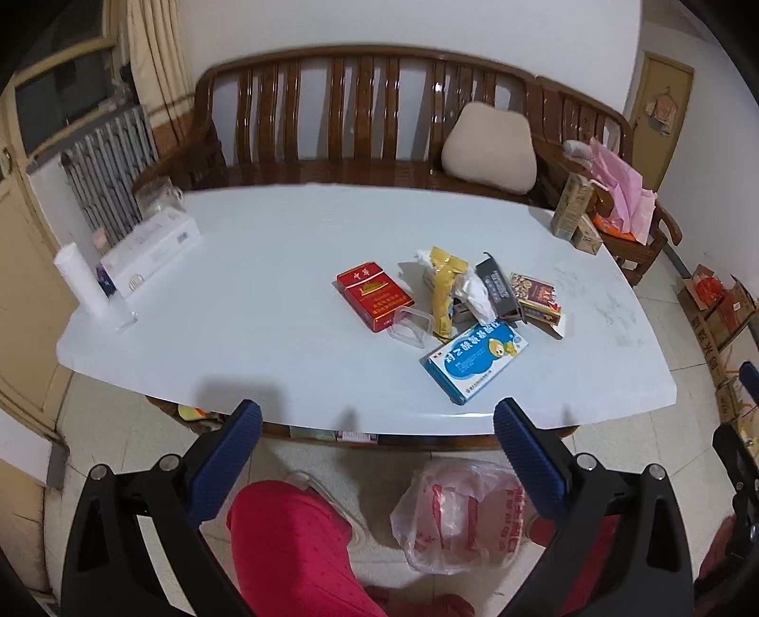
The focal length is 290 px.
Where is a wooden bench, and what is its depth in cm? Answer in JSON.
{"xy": [360, 118], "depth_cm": 108.5}
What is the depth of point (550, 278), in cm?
41.1
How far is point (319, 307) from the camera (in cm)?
35.7
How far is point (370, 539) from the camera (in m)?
0.577
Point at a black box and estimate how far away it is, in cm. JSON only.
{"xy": [498, 289], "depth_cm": 31.1}
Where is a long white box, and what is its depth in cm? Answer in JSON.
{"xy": [152, 251], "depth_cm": 36.8}
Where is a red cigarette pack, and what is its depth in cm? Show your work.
Position in the image: (374, 294)
Edge pixels: (354, 310), (389, 275)
Span in pixels = √((389 - 354)² + (310 - 275)²) = 49 px
Physical span ≈ 6.3 cm
Depth = focal length × physical span / span in pixels = 290 × 6.3 / 49 = 37.3 cm
